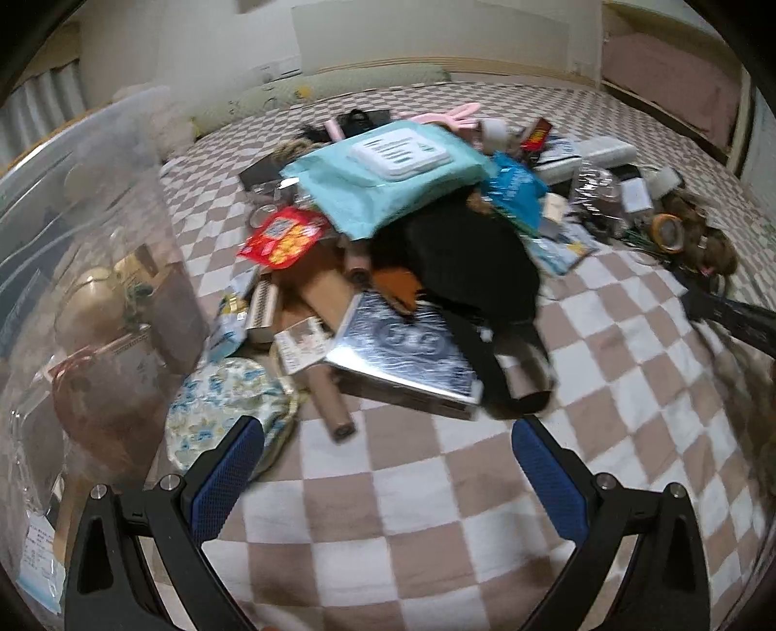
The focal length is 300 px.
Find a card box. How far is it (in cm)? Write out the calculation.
Pixel: (407, 354)
Edge pixels: (335, 337), (472, 369)
Span in the image = sqrt((472 - 335)^2 + (369 - 337)^2) = 141 px
Physical span ≈ 8.1 cm
Depth = focal length * physical span / span in the image = 300 * 8.1 / 141 = 17.2 cm
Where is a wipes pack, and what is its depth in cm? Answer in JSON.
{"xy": [388, 170], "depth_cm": 18.6}
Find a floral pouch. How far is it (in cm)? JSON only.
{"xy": [223, 407], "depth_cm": 15.8}
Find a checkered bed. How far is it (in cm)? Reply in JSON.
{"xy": [412, 490], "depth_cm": 14.0}
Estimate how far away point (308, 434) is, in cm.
16.7
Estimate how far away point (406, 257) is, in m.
0.19
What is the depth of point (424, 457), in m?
0.15
